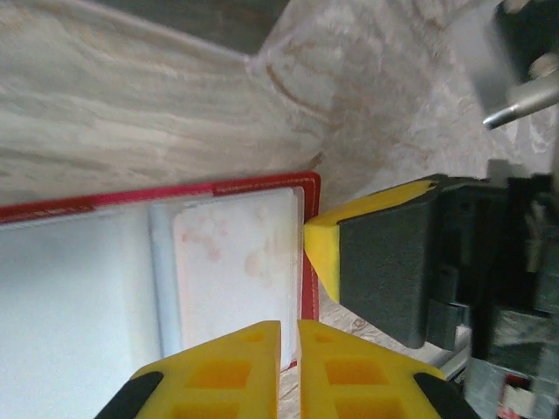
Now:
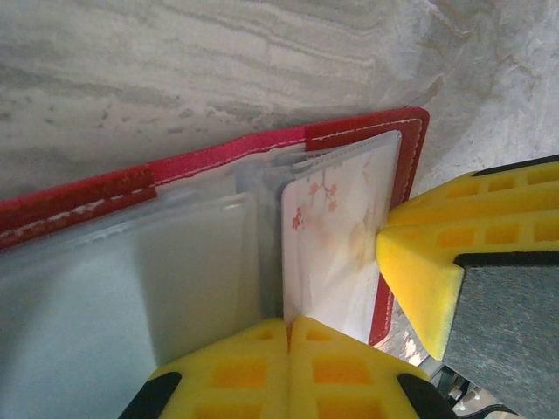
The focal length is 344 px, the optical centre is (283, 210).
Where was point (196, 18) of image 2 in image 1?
[120, 122]
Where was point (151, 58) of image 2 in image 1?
[92, 143]
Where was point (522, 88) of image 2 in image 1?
[414, 159]
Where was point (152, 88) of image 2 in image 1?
[92, 160]
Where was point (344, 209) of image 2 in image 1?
[233, 240]
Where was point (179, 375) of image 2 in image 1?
on the gripper
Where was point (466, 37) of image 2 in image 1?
[340, 125]
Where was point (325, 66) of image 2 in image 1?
[214, 146]
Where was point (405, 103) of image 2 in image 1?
[291, 170]
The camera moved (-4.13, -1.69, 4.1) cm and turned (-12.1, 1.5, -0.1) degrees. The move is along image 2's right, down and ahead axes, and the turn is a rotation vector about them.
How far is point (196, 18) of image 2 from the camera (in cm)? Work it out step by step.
Match in image 1: (120, 122)
Lens distortion: small
Without the rotation = (120, 122) rotated by (12.1, -1.5, 0.1) degrees = (95, 37)
Disparity in x = 95 - 196 = -101 px
Pixels from centre = 95 - 283 = -188 px
Depth = (focal length × move right - pixels from centre × move ahead) / disparity = (344 × (-4.13) - (-188) × 4.1) / (-101) = (-1420.72 - (-770.8)) / (-101) = -649.92 / (-101) = 6.4 cm
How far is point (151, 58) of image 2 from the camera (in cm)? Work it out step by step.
Match in image 1: (92, 143)
Lens distortion: small
Without the rotation = (92, 143) rotated by (12.1, -1.5, 0.1) degrees = (67, 61)
Disparity in x = 67 - 151 = -84 px
Pixels from centre = 67 - 283 = -216 px
Depth = (focal length × move right - pixels from centre × move ahead) / disparity = (344 × (-4.13) - (-216) × 4.1) / (-84) = (-1420.72 - (-885.6)) / (-84) = -535.12 / (-84) = 6.4 cm
